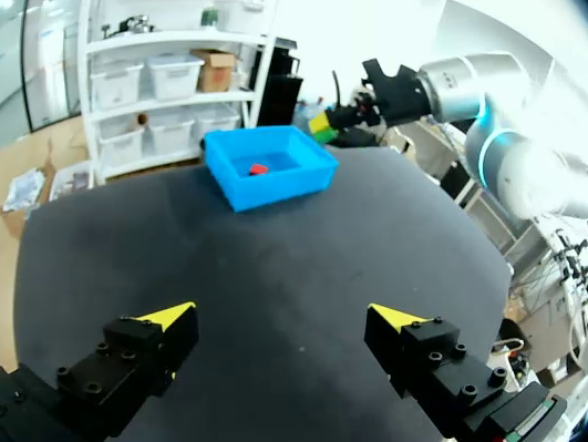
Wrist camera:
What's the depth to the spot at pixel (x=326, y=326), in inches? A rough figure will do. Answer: Roughly 11 in
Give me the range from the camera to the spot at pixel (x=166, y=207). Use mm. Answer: Roughly 352 mm
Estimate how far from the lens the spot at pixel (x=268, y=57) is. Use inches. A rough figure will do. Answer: Roughly 48 in
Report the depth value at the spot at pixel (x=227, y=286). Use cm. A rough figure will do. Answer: Roughly 29 cm
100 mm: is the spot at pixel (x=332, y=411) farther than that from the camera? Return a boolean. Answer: True
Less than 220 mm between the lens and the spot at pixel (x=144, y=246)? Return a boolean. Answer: False
